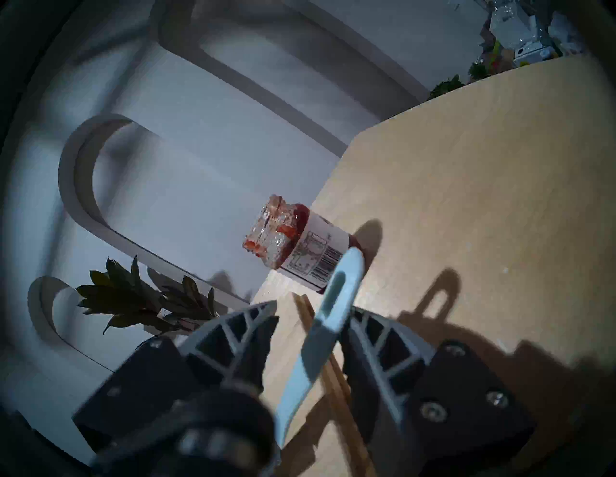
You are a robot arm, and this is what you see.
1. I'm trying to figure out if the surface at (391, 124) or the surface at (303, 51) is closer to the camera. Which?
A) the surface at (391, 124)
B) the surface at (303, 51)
A)
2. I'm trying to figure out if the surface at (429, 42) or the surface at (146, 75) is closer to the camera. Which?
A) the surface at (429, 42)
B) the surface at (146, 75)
B)
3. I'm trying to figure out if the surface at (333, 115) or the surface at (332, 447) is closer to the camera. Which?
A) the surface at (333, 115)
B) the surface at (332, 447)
B)
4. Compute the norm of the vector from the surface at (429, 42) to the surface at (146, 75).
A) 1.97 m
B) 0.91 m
A)
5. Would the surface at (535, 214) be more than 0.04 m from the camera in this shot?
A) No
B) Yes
B)
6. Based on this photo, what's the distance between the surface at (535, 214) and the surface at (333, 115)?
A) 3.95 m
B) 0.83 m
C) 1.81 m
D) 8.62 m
C)
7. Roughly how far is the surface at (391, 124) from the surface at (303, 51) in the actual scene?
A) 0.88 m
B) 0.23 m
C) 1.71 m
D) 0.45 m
C)
